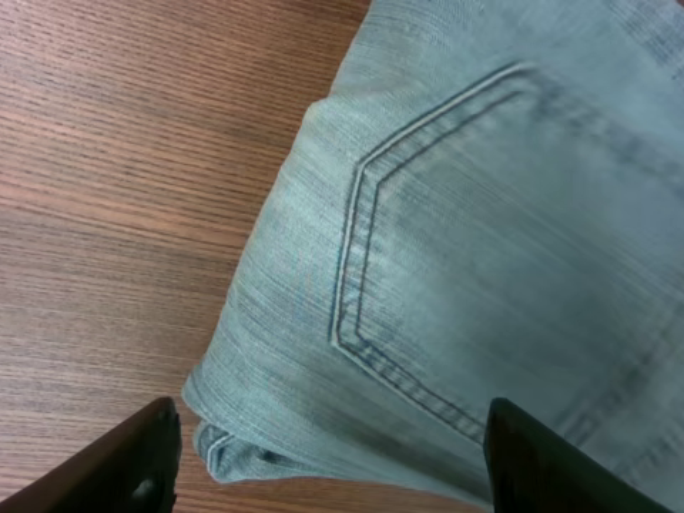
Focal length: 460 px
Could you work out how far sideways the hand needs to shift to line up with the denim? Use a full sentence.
The left-right offset of the denim with respect to the end effector is 85 mm right.
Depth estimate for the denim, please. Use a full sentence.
The camera sees the denim at a depth of 210 mm.
